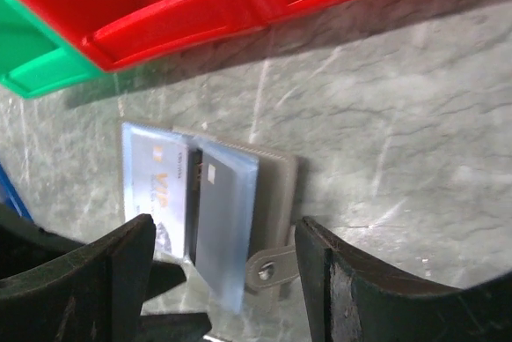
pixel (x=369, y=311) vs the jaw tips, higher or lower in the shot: lower
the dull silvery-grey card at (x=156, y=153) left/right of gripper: left
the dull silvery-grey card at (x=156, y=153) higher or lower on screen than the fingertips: higher
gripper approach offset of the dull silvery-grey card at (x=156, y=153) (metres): 0.089
